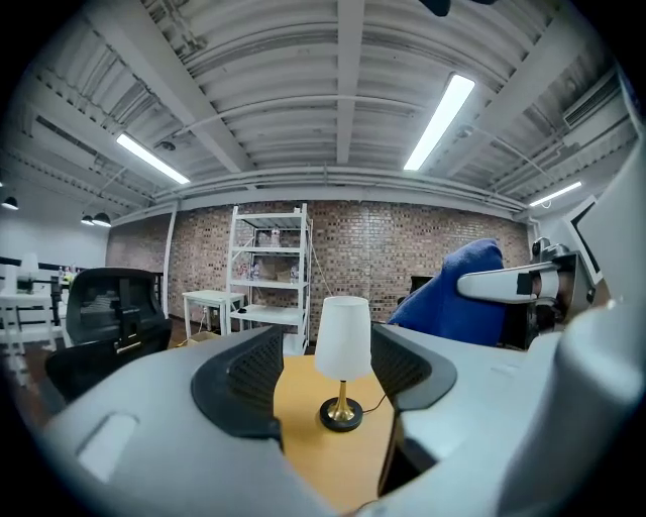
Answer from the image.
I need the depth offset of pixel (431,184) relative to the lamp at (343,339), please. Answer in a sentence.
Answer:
How much farther pixel (431,184) is than the lamp at (343,339) from the camera: 1.72 metres.
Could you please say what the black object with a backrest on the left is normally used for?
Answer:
It is an office chair, normally used for sitting at a desk.
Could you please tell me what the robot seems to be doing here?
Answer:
The gripper seems to be reaching towards something on the wooden surface, possibly to handle it.
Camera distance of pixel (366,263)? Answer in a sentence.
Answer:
From the look of it, pixel (366,263) is 2.34 metres from the camera.
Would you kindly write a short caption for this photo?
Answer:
A wide-angle view from a gripper in a room with a brick wall and an exposed white ceiling.
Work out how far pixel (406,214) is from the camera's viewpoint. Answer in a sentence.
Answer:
From the viewpoint of this photo, pixel (406,214) is 2.40 metres away.
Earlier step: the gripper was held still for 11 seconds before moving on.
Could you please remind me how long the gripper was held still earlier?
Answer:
11 seconds
